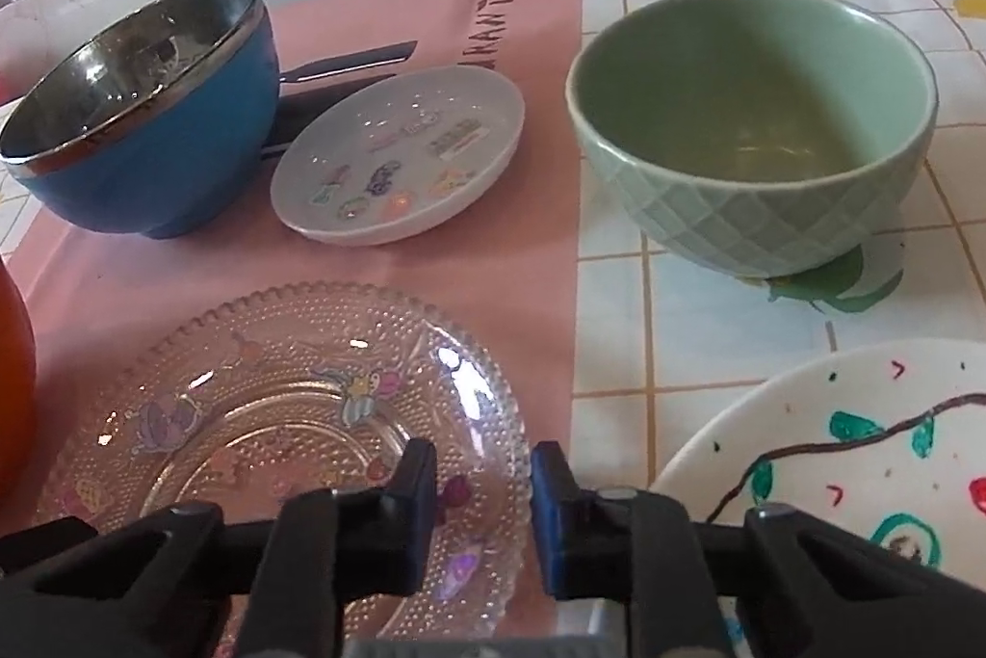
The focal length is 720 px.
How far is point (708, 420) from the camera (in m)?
0.166
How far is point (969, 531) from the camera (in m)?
0.122
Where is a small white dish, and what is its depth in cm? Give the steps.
Location: (400, 168)
Edge pixels: (278, 215), (522, 99)
Size in pixels = √((522 − 278)² + (215 − 99)²) = 270 px
Actual size ≈ 9.7 cm
Distance = focal length × actual size ÷ size in pixels = 720 × 9.7 ÷ 270 = 25.9 cm
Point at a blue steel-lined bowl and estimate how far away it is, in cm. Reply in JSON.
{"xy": [150, 121], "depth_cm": 21.7}
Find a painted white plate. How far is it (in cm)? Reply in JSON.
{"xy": [951, 486], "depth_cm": 13.0}
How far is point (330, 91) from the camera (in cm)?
32.0
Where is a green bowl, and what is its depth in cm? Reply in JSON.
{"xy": [747, 121], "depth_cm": 20.8}
